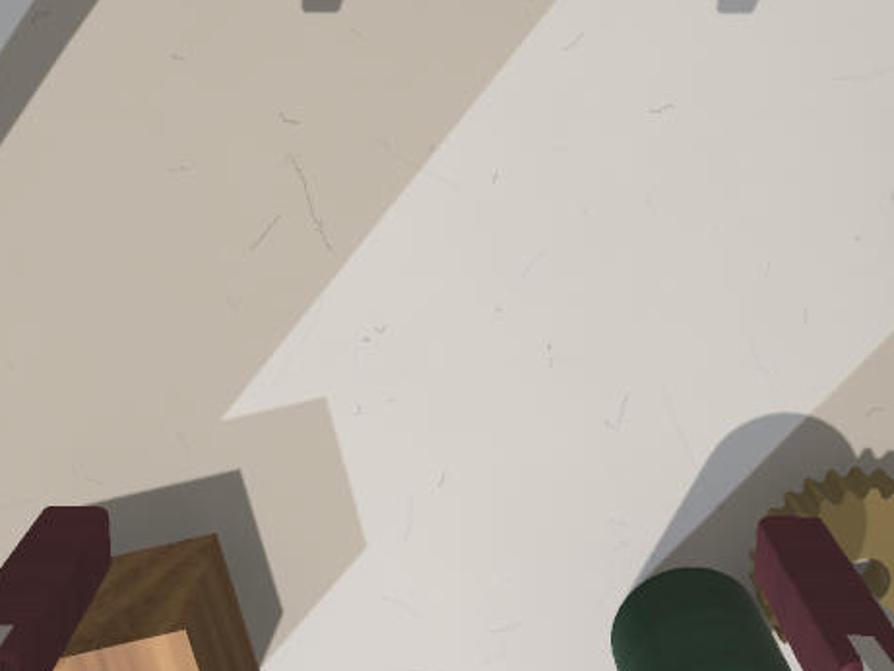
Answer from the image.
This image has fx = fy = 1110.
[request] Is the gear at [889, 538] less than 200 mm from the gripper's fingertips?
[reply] yes
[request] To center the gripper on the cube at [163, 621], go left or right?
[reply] It's left for the cube at [163, 621].
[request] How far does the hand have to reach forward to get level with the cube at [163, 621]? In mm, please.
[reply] Around 78 mm forward.
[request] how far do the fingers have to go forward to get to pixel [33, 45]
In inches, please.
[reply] That'd be 4.1 in.
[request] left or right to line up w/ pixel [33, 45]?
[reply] Confirmed: left.
